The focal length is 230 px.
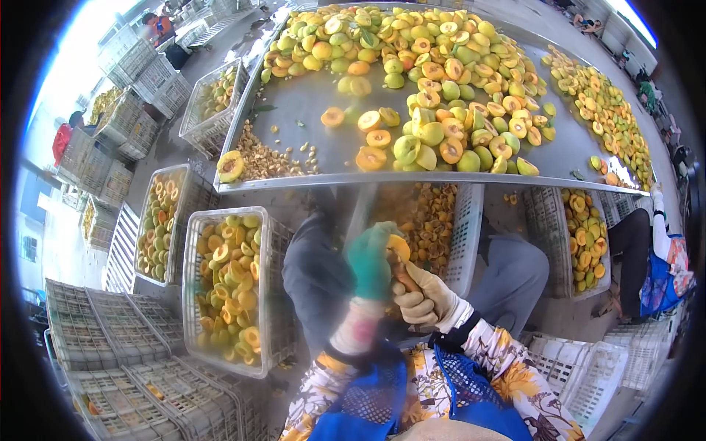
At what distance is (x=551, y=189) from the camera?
2.246 feet

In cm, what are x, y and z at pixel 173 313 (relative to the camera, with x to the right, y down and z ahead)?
(-98.1, 48.5, 81.2)

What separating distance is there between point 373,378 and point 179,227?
2.973ft

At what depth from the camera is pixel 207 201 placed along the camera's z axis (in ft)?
2.943

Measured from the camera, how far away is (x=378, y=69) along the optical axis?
63.2cm

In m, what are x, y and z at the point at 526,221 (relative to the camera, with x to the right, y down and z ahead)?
(0.777, -0.003, 0.847)

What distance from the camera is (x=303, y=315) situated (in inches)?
17.22

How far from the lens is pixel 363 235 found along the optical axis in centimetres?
34.0

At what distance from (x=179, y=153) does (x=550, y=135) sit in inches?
81.12

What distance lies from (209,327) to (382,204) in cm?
81.5

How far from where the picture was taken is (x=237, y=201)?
39.06 inches

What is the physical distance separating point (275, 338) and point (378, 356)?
431 mm

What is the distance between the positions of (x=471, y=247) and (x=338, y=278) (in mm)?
384

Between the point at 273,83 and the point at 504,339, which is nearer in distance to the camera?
the point at 504,339

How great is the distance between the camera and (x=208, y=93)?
105.2 centimetres

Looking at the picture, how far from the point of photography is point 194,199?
2.726 feet

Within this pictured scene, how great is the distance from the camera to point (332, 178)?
1.521 ft

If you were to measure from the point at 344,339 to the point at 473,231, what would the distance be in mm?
478

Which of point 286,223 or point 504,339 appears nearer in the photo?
point 504,339

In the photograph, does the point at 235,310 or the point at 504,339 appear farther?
the point at 235,310

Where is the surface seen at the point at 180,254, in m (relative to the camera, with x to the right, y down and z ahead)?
(-0.752, 0.136, 0.720)

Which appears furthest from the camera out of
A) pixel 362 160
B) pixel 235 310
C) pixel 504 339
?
pixel 235 310

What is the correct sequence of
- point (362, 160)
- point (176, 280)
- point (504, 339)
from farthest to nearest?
point (176, 280), point (362, 160), point (504, 339)
